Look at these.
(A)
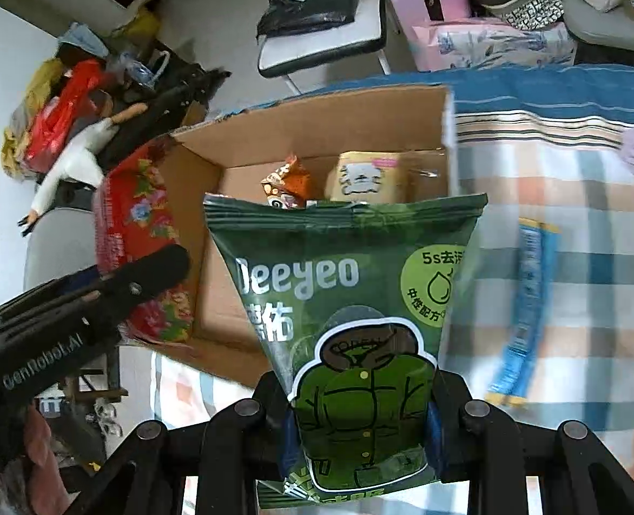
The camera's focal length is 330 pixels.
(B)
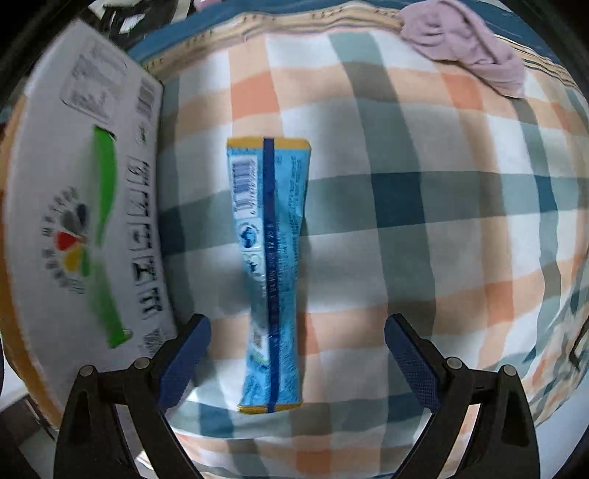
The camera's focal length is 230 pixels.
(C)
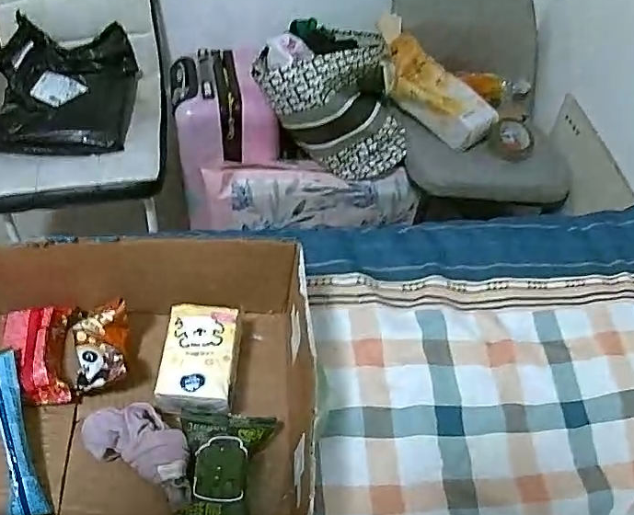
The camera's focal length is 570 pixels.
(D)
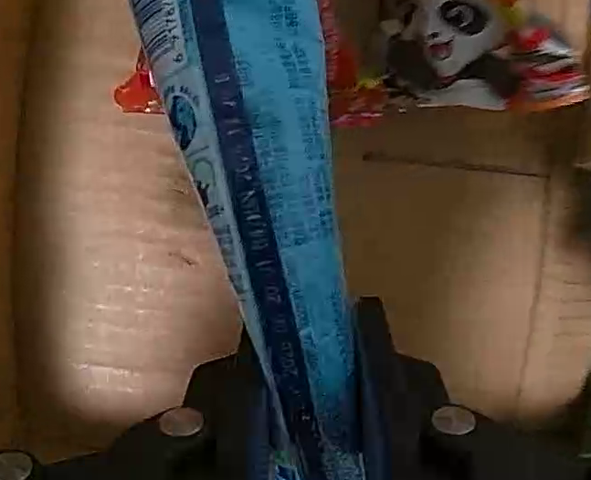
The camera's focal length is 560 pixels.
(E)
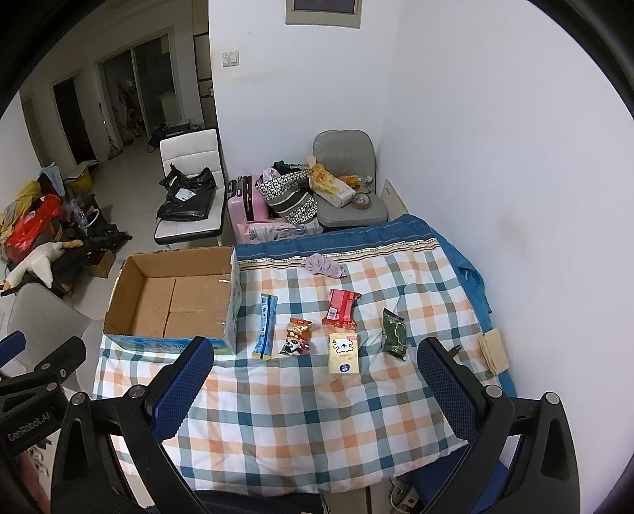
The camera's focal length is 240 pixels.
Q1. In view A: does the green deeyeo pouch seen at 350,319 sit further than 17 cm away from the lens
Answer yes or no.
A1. No.

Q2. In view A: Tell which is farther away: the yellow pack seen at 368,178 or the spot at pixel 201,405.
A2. The spot at pixel 201,405.

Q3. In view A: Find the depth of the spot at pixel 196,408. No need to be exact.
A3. About 42 cm.

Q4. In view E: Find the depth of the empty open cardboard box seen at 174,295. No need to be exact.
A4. About 62 cm.

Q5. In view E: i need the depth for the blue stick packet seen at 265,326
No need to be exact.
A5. About 57 cm.

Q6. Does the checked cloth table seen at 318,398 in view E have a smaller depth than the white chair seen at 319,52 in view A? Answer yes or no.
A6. Yes.

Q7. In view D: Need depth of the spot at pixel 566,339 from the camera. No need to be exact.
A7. About 22 cm.

